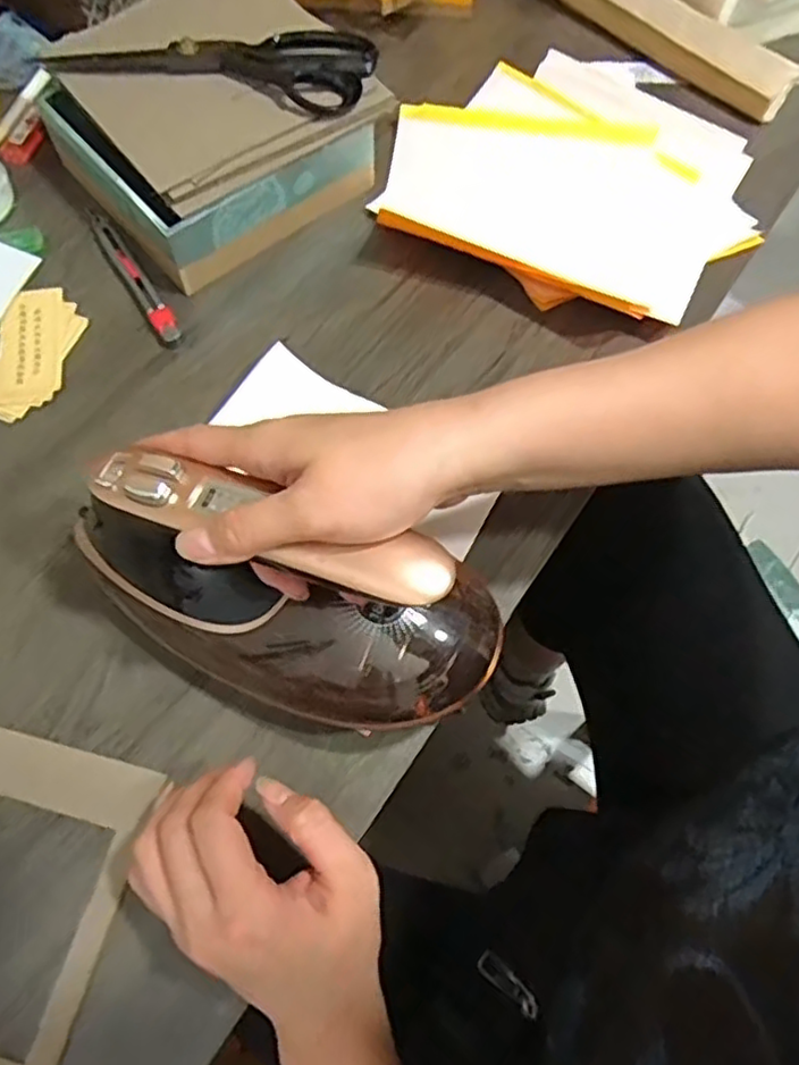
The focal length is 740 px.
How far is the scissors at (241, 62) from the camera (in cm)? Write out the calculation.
Opposite edges: (39, 59), (377, 59)
Actual span parallel to the image plane ≈ 24.4 cm
Span in pixels = 377 - 39 = 338 px
Depth = focal length · actual span / span in pixels = 740 · 24.4 / 338 = 53.4 cm
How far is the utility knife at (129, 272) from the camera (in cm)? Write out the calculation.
Opposite edges: (92, 213), (177, 344)
Actual span parallel to the image plane ≈ 11.5 cm
Span in pixels = √((177 - 92)² + (344 - 213)²) = 156 px
Depth = focal length · actual span / span in pixels = 740 · 11.5 / 156 = 54.6 cm
